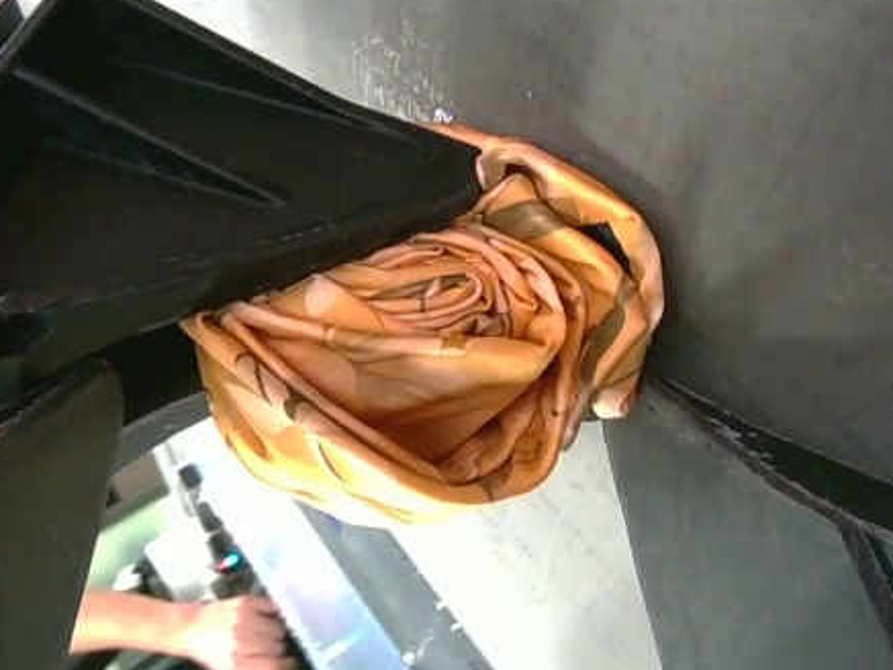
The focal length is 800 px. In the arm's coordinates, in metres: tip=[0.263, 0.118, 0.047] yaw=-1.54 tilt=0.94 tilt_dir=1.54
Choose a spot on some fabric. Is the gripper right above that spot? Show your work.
Fabric: pixel (417, 380)
Going straight down, the gripper lands at: (363, 378)
Offset right in the image ≈ 0.017 m
Offset up in the image ≈ 0.019 m
Image right, in the arm's axes = (cos(yaw), sin(yaw)) = (cos(-1.54), sin(-1.54)) = (0.031, -1.000)
Image up, in the arm's axes = (-sin(yaw), cos(yaw)) = (1.000, 0.031)
Move = offset right * image right + offset up * image up = 0.017 * (0.031, -1.000) + 0.019 * (1.000, 0.031) = (0.020, -0.016) m
New position = tip + move = (0.263, 0.118) + (0.020, -0.016) = (0.283, 0.102) m
Distance to move = sqrt(0.020^2 + (-0.016)^2) = 0.026 m
Lined up (within 0.02 m)? 0.026 >= 0.02, so no
